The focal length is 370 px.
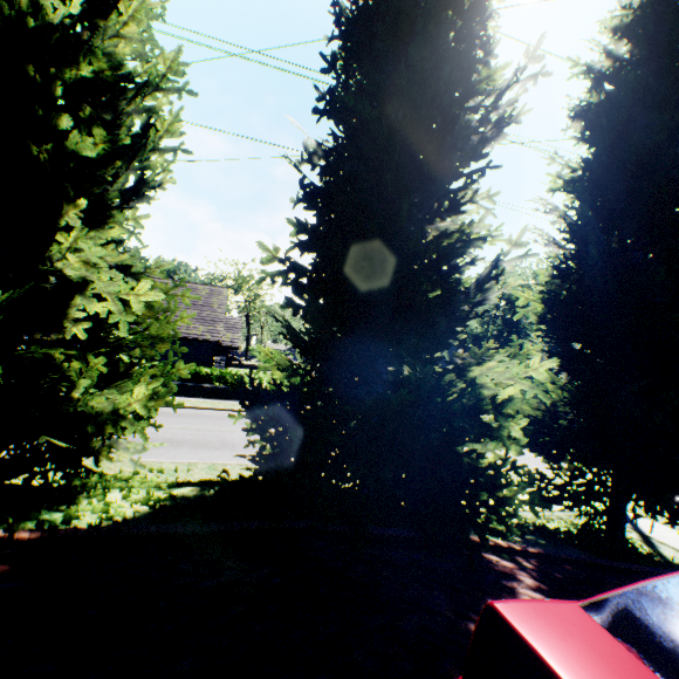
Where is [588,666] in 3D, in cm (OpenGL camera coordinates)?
(79, -104, -122)

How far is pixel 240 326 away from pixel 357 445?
2323cm

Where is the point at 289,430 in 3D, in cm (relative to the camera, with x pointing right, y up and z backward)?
(-59, -108, -443)

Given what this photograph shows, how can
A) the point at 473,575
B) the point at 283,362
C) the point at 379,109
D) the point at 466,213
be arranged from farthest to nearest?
the point at 283,362
the point at 466,213
the point at 379,109
the point at 473,575

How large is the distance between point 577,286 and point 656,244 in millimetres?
1498

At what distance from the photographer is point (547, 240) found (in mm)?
9174

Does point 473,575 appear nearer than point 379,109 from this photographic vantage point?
Yes

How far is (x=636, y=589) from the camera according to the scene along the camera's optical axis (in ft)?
5.44

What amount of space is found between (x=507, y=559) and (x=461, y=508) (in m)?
1.47

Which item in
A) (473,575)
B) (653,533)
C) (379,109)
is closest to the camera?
(473,575)

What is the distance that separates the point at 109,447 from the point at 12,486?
1.30 metres

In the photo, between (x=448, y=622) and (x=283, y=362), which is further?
(x=283, y=362)

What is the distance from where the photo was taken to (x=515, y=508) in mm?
4945

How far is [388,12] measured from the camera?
5.33m

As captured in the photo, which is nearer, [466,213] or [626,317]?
[466,213]

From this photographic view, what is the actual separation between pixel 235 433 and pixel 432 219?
11.1 m

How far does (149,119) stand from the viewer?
212 inches

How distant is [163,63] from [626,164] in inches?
318

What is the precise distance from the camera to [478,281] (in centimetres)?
565

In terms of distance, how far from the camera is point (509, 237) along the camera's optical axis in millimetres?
5239

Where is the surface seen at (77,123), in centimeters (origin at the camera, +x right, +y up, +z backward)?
(-296, 244, -414)

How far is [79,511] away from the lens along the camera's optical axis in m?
3.87

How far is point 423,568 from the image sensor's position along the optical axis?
170 inches
